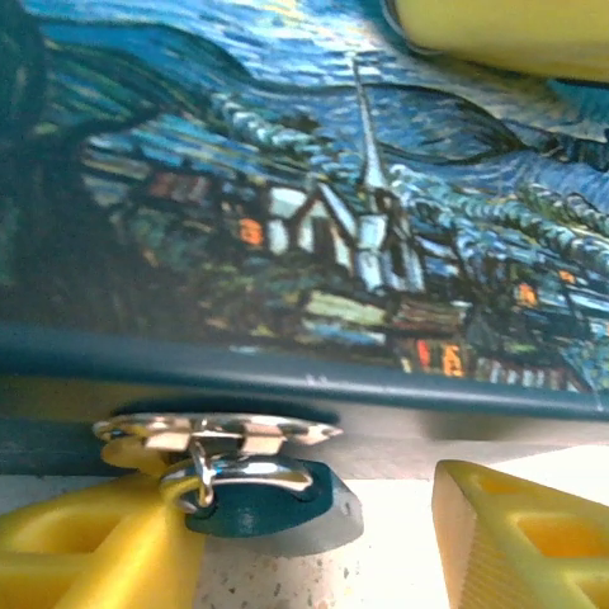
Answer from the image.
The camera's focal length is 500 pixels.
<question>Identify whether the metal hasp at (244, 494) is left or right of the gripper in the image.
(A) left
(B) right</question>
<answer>(A)</answer>
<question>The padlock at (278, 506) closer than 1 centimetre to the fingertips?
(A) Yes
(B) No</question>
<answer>(B)</answer>
